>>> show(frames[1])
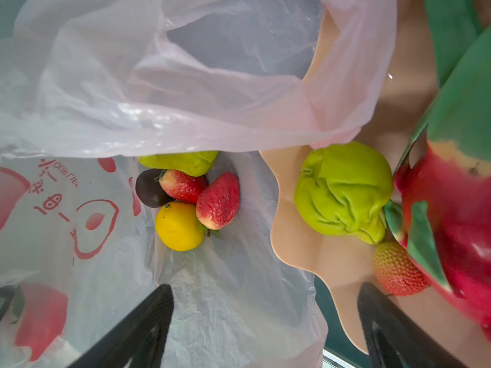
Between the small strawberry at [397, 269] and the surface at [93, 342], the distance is 334 mm.
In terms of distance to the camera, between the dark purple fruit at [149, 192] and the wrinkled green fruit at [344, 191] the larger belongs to the dark purple fruit.
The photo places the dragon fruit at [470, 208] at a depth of 84 mm.
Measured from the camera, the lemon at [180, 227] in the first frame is 300 mm away.
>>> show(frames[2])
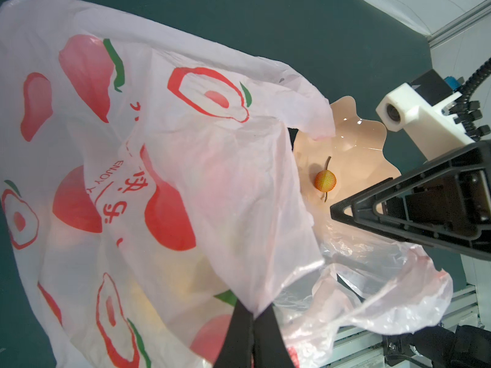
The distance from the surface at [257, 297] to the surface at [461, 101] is 215 mm.
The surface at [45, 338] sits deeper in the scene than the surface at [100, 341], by 76 mm.
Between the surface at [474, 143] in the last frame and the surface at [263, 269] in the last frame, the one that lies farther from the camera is the surface at [474, 143] in the last frame.
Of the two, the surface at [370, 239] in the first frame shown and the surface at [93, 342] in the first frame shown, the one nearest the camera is the surface at [370, 239] in the first frame shown.
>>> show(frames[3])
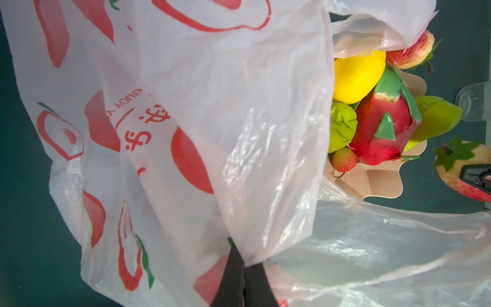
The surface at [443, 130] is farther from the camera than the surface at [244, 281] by 181 mm.
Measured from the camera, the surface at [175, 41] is 79 mm away.
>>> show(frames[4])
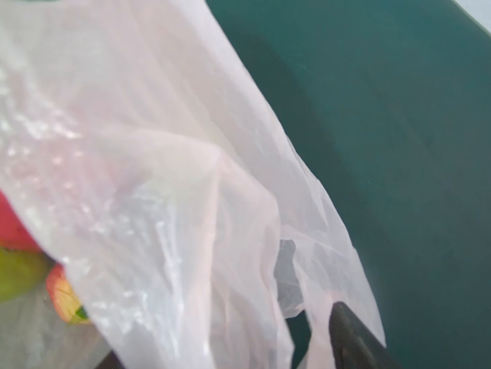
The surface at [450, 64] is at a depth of 286 mm.
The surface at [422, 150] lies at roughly 245 mm from the camera.
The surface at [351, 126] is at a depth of 257 mm.
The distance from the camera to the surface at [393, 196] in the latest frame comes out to 228 mm.
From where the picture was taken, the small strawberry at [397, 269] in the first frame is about 147 mm away.
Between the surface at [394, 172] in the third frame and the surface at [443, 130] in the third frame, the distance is 90 mm.
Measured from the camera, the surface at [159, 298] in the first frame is 89 mm away.
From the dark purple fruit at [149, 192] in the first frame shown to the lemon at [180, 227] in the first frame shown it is 70 mm.
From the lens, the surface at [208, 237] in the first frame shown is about 319 mm away.
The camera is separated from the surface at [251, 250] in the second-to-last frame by 78 mm.
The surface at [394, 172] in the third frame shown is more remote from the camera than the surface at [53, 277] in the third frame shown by 101 mm.
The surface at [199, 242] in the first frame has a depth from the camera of 317 mm.
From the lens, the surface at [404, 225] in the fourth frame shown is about 218 mm away.
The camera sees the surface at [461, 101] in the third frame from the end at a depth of 161 mm.
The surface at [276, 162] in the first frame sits 177 mm from the camera.
